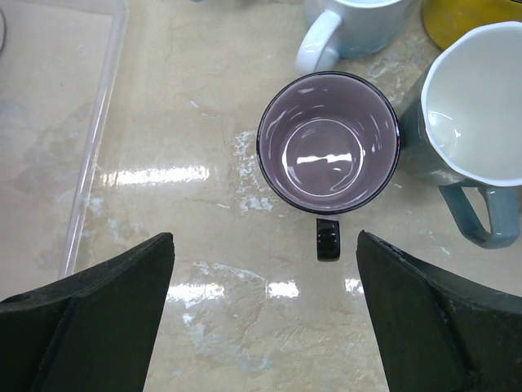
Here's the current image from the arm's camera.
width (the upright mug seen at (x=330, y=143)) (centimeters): 8.6
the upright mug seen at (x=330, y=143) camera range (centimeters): 27.6
